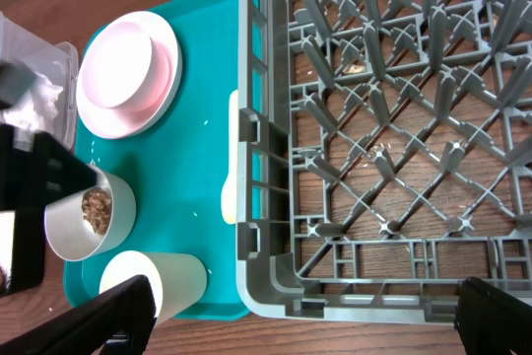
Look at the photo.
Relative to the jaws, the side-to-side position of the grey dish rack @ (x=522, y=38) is 20 cm right.
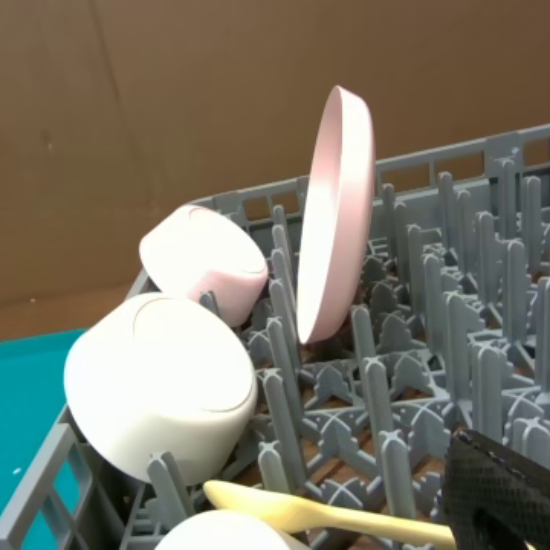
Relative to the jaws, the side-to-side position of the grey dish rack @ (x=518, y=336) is 22 cm right.
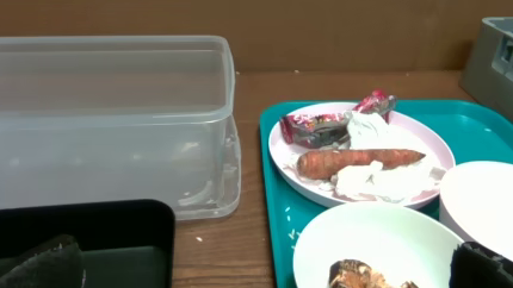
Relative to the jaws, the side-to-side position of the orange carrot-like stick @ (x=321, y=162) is 5 cm right.
